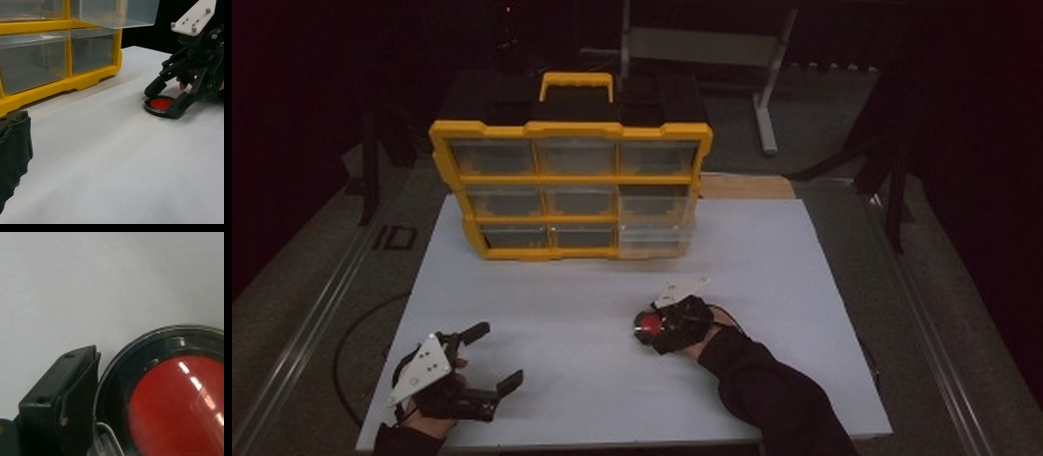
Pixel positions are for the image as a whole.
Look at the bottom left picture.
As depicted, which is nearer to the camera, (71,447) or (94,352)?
(71,447)

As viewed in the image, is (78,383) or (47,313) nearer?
(78,383)

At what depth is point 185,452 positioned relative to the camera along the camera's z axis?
0.076 metres

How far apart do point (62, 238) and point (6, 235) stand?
2.7cm

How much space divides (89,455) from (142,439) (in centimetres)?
1.7

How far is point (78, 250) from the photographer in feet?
0.478

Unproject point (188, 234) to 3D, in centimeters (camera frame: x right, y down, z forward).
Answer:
(3.5, -5.0, 14.1)

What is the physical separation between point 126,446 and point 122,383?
18mm

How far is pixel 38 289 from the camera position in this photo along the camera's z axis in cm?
13.8

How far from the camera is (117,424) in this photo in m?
0.085

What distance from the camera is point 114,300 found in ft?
0.425

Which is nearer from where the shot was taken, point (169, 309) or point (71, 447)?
point (71, 447)

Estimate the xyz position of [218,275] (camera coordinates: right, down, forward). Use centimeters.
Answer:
(4.5, -2.9, 12.8)

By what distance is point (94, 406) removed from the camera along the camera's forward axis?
0.090 metres

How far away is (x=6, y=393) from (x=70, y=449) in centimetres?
5.3

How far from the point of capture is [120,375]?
0.091 meters

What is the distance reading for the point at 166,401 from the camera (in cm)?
8.4

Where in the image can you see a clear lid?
(194, 420)
